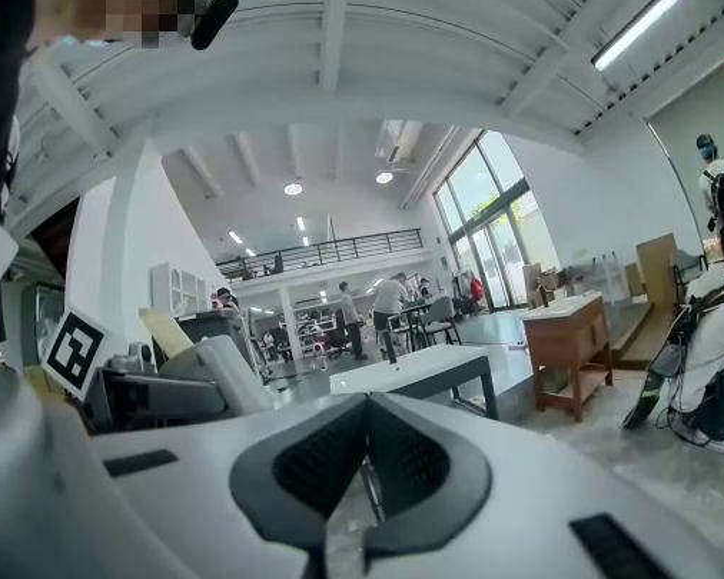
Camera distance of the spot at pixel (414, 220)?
7.66 m
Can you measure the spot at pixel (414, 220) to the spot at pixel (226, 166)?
6.58 m
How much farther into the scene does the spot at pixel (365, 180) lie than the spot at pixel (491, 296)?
1.91 m
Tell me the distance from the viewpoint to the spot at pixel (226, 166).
5.48 m
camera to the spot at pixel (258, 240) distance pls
7.01 m
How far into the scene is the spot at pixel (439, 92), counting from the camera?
1.52 m
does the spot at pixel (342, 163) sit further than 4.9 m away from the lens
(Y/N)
Y
